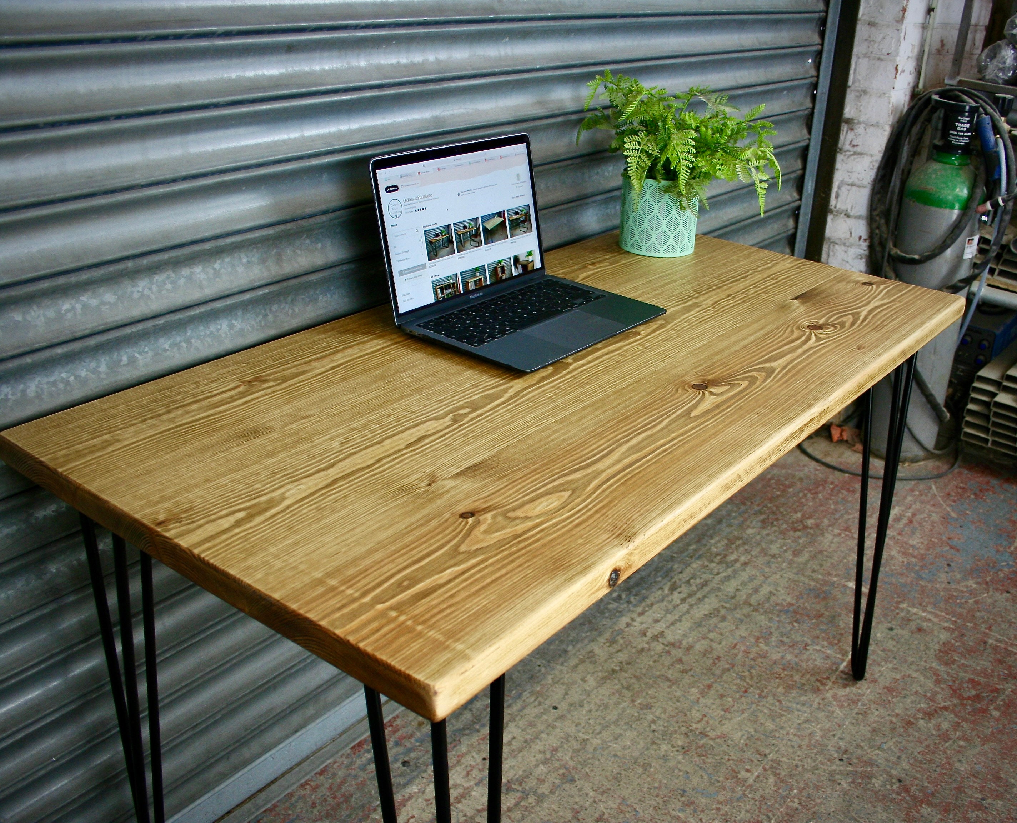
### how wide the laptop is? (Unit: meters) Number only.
0.25

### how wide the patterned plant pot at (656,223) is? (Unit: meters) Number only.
0.14

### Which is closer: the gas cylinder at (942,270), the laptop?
laptop

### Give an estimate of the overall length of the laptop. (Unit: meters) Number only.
0.38

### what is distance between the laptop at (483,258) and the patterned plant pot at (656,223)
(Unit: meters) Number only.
0.35

